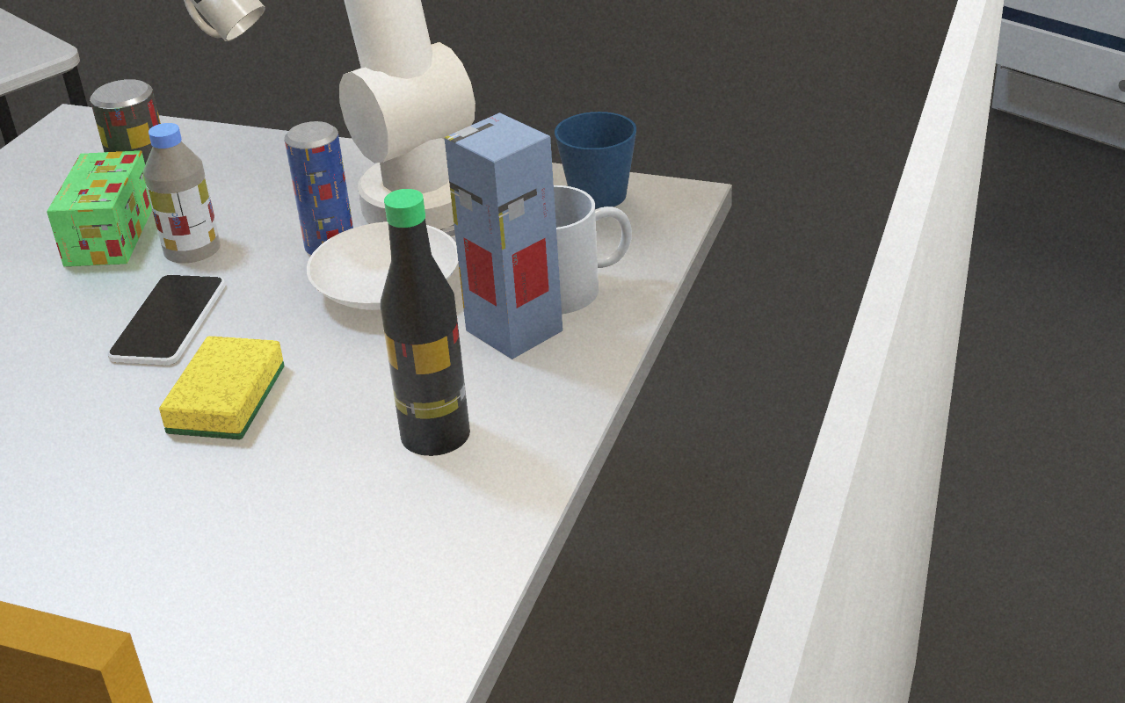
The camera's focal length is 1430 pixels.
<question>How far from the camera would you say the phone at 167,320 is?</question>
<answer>1.38 m</answer>
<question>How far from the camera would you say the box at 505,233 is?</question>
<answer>1.23 m</answer>
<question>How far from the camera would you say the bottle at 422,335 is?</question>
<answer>1.13 m</answer>
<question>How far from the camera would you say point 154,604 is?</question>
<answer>1.08 m</answer>
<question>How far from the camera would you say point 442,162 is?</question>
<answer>1.49 m</answer>
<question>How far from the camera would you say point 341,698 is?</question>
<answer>0.99 m</answer>
